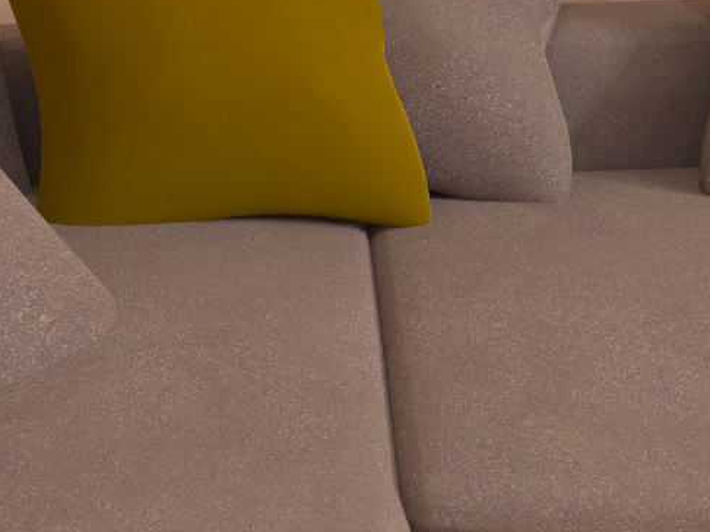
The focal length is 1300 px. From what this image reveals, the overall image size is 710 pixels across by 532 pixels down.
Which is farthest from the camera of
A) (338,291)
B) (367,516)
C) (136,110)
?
(136,110)

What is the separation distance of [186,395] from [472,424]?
11.2 inches

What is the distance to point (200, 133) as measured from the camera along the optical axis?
68.6 inches

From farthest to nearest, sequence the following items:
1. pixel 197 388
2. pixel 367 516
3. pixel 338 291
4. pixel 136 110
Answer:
1. pixel 136 110
2. pixel 338 291
3. pixel 197 388
4. pixel 367 516

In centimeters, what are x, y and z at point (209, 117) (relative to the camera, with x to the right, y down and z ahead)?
(-20, -20, 174)

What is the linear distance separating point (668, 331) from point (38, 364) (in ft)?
2.21

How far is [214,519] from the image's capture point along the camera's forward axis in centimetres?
110

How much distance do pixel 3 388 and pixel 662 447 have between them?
64 centimetres

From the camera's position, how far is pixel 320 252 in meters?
1.72

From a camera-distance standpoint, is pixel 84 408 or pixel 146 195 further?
pixel 146 195

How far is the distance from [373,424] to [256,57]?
65 cm

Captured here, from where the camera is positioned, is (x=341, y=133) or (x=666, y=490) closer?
(x=666, y=490)

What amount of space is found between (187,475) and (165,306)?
0.36 meters

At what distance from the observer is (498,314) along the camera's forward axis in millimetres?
1505

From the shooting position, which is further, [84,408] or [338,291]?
[338,291]

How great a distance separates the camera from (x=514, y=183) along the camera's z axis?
189 centimetres

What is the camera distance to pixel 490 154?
1.89 metres

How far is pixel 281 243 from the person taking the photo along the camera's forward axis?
173cm

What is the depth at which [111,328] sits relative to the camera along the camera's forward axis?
4.68ft

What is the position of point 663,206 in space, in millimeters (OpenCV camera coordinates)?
(430, -83, 1850)

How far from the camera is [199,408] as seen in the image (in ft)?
4.19

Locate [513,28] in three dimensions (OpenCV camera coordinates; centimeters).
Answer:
(23, -35, 191)

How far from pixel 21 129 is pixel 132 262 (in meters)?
0.54
